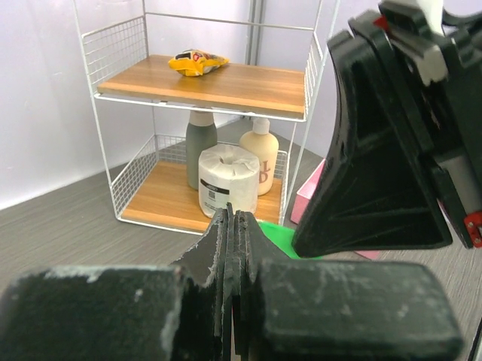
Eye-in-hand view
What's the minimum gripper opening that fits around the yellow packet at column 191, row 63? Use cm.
3.5 cm.
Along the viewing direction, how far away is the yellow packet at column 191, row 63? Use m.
0.442 m.
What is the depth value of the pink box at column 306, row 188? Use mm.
589 mm.
